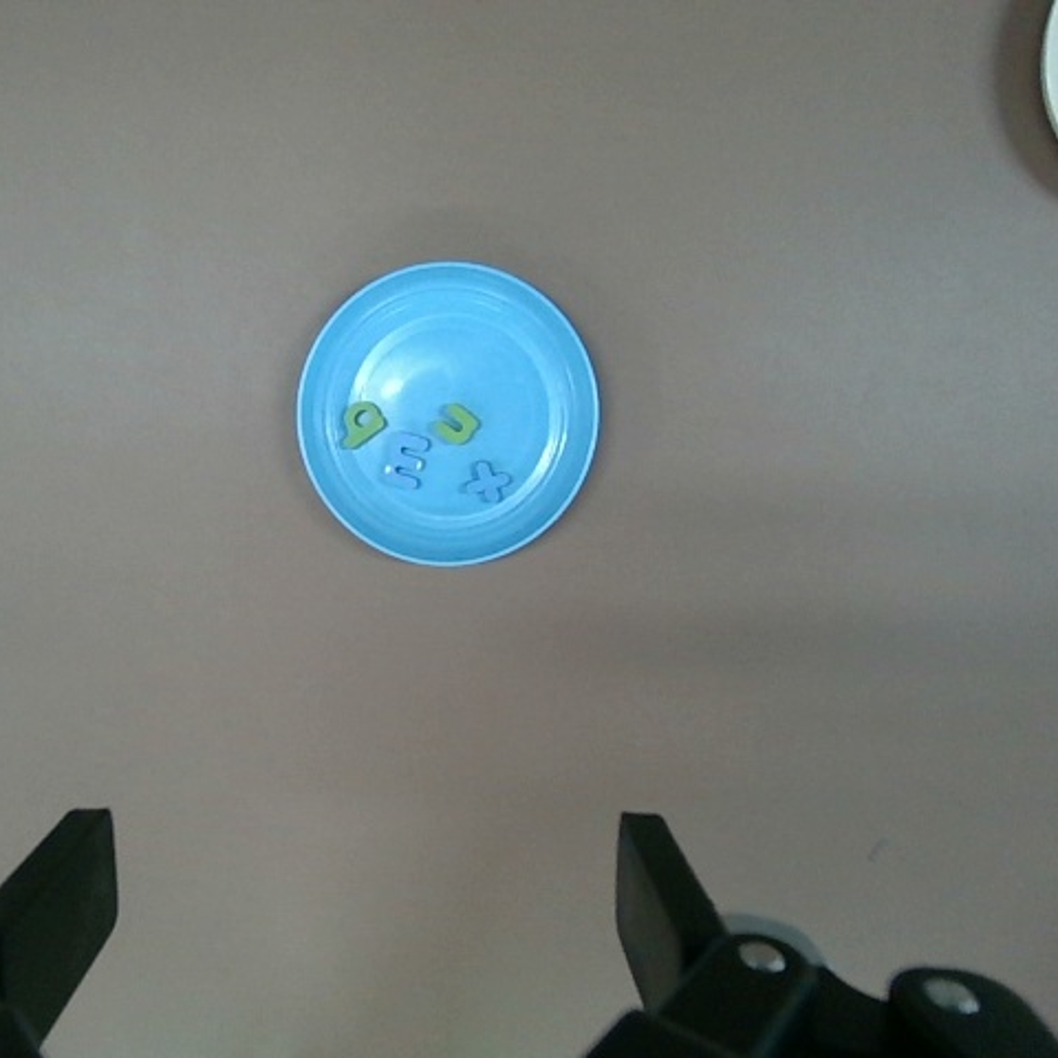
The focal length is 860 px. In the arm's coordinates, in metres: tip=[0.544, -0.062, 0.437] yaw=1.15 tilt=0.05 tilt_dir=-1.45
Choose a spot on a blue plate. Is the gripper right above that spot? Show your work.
Blue plate: at (448, 391)
Spot straight below the gripper: (430, 560)
Offset right in the picture ≈ 0.015 m
Offset up in the picture ≈ 0.114 m
Picture right, in the arm's axes = (cos(yaw), sin(yaw)) = (cos(1.15), sin(1.15)) = (0.408, 0.913)
Picture up, in the arm's axes = (-sin(yaw), cos(yaw)) = (-0.913, 0.408)
Move = offset right × picture right + offset up × picture up = 0.015 × (0.408, 0.913) + 0.114 × (-0.913, 0.408) = (-0.098, 0.060) m
Goal = tip + move = (0.544, -0.062) + (-0.098, 0.060) = (0.446, -0.002) m
Distance to move = √((-0.098)² + 0.060²) = 0.115 m
Lined up (within 0.02 m)? 0.115 ≥ 0.02, so no
